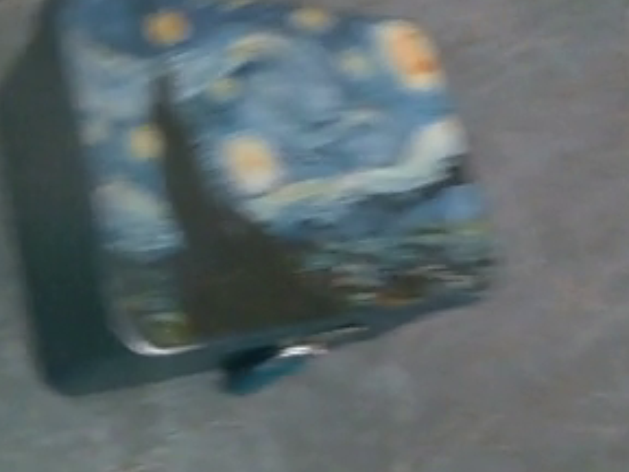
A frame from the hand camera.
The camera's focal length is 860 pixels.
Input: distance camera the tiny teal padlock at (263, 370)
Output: Approx. 338 millimeters.
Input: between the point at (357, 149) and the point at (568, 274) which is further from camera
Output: The point at (568, 274).
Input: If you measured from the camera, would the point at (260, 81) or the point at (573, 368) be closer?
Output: The point at (260, 81).
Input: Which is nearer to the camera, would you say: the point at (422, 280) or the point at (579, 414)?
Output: The point at (422, 280).
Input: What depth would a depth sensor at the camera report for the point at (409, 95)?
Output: Approx. 363 millimeters.
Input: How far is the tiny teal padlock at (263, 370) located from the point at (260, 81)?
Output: Approx. 111 millimeters.
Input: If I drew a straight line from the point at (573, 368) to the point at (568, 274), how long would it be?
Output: Approx. 60 millimeters.
